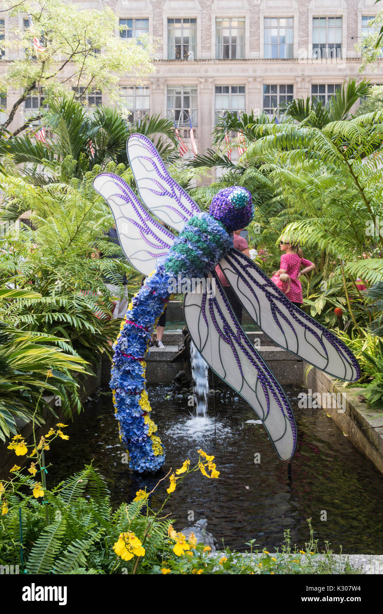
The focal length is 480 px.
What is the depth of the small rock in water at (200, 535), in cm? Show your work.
Endpoints: (197, 521), (214, 551)
Real size ≈ 18.0 cm
Size in the image = sqrt((214 - 197)^2 + (551 - 521)^2) = 34 px
Distance from the camera = focal length * real size / size in the image = 480 * 18.0 / 34 = 254.1 cm
